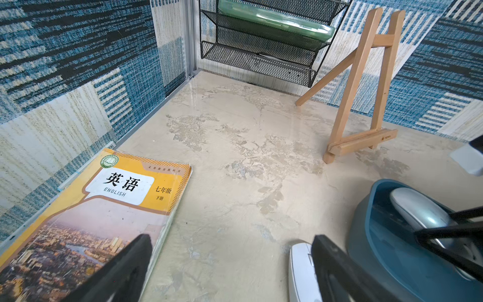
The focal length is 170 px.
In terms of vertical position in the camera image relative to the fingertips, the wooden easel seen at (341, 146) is further up.
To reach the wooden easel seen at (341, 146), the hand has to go right.
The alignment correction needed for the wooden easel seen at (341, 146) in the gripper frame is 21.2 cm right and 6.1 cm down.
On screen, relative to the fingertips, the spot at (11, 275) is lower.
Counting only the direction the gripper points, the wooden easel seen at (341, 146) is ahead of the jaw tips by 23.3 cm.
